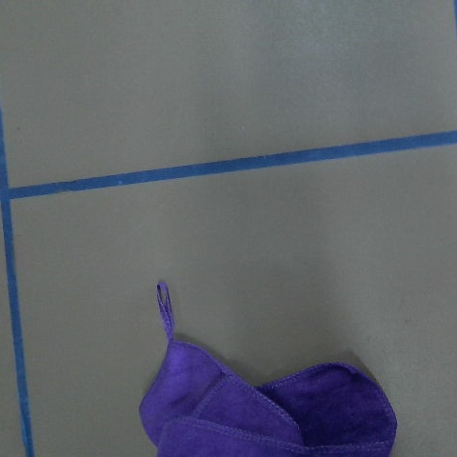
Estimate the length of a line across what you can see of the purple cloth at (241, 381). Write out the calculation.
Actual span ≈ 18.7 cm
Edges: (160, 369), (389, 403)
Span in pixels = √((389 − 160)² + (403 − 369)²) = 232 px
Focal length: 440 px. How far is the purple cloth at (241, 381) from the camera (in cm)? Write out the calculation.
Depth = focal length × actual span ÷ span in pixels = 440 × 18.7 ÷ 232 = 35.5 cm
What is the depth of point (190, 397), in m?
0.368
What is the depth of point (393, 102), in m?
0.342
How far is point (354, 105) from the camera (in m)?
0.346
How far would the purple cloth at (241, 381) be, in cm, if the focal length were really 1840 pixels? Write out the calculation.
Depth = focal length × actual span ÷ span in pixels = 1840 × 18.7 ÷ 232 = 148.3 cm
